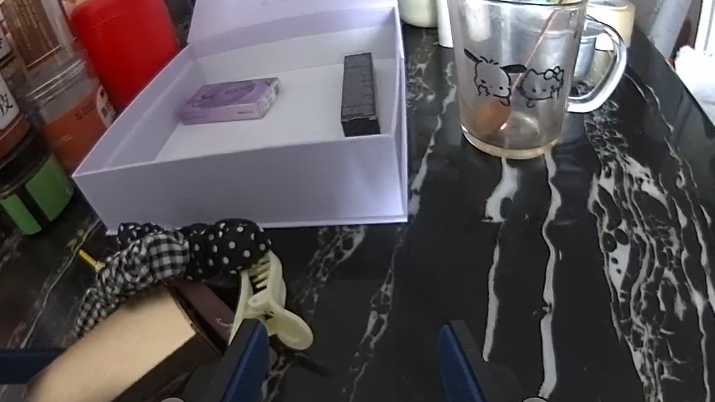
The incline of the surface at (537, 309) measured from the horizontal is 0 deg.
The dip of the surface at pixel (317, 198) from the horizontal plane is 90 deg.
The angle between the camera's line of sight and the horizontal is 43 deg.
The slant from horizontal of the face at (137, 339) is 2 deg.
